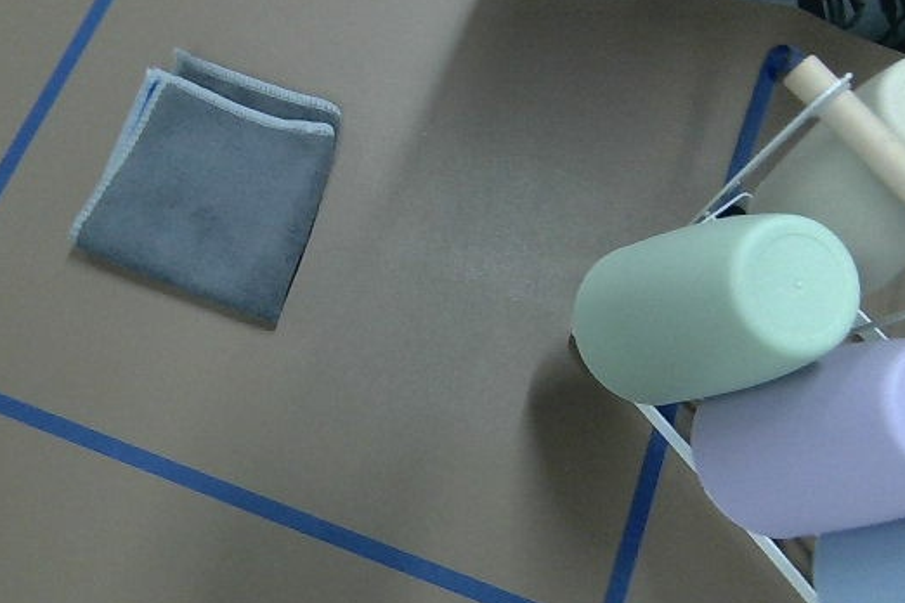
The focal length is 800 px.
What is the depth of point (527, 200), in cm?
47.1
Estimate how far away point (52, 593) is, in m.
0.41
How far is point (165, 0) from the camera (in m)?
0.50
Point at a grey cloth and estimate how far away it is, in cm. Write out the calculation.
Pixel: (203, 203)
Opposite edges: (171, 283), (249, 77)
Span in pixels = √((249 − 171)² + (283 − 77)²) = 220 px
Real span ≈ 13.4 cm
Depth = focal length × real span ÷ span in pixels = 800 × 13.4 ÷ 220 = 48.7 cm
